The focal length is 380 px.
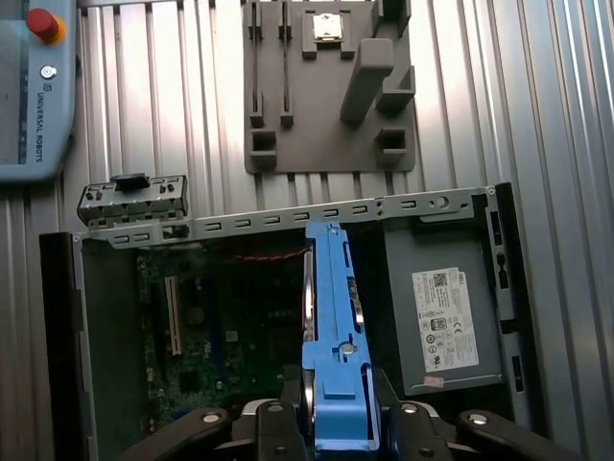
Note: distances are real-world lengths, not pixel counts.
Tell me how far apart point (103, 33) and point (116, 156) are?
160mm

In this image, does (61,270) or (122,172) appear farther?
(122,172)

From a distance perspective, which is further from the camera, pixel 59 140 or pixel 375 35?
pixel 375 35

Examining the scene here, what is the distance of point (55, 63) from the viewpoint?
0.429 m

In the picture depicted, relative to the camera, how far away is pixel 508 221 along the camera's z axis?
29.4cm

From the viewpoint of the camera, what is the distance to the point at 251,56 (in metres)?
0.465

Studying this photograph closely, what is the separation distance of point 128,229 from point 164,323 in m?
0.181

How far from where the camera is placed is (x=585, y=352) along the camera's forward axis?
456 millimetres

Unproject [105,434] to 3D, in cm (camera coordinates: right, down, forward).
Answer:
(-15.7, 15.5, 29.2)

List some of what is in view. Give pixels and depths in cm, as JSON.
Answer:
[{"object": "teach pendant", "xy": [34, 86], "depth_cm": 42.7}, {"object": "loose metal bracket", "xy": [129, 203], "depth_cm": 32.1}, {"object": "motherboard", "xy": [192, 336], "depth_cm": 42.7}, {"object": "grey fixture", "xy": [327, 86], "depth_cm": 46.6}, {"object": "disk", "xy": [331, 316], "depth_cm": 16.2}, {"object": "white label", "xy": [446, 316], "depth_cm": 29.8}]

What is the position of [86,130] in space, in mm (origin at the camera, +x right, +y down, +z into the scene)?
(-270, -129, 462)

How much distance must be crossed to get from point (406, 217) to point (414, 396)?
14.0cm

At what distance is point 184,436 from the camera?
96mm

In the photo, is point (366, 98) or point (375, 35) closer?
point (366, 98)

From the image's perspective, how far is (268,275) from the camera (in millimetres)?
436

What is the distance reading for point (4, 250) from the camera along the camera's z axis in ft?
1.470

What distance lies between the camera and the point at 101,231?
28.1 centimetres

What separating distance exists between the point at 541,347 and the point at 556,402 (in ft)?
0.221
